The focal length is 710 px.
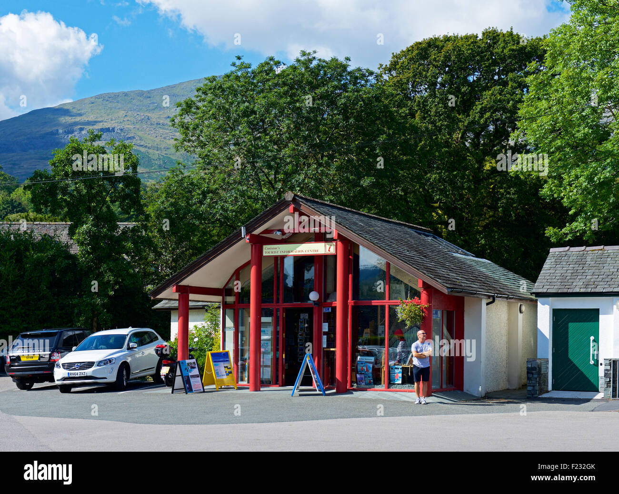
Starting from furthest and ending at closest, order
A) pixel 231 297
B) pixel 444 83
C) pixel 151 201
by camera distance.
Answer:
1. pixel 151 201
2. pixel 444 83
3. pixel 231 297

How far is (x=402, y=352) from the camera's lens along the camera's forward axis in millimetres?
18703

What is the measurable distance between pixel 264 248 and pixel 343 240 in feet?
7.98

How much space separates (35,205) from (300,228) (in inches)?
627

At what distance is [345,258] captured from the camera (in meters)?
19.3

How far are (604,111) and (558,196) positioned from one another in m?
3.79

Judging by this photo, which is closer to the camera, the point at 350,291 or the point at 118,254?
the point at 350,291

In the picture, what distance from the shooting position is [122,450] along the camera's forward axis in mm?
9648

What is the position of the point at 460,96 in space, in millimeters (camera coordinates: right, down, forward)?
(8081, -8068, 37875)

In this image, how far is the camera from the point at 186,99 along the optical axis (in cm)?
3709

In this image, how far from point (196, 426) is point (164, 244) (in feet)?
94.8

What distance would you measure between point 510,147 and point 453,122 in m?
3.22

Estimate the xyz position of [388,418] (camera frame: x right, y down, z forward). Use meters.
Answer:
(1.59, 3.46, 14.26)

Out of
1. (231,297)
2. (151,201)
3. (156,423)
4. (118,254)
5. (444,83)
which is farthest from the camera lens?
(151,201)

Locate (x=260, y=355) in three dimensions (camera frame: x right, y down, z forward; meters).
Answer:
(-1.43, 3.17, 20.62)

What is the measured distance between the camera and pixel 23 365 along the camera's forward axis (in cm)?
2231

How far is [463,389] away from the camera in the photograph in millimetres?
19562

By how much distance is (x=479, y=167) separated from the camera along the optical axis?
124ft

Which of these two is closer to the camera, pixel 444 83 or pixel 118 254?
pixel 118 254

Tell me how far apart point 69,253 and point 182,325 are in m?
13.6

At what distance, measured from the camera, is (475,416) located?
14422 millimetres

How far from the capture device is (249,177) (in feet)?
109

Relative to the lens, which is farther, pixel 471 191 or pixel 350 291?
pixel 471 191
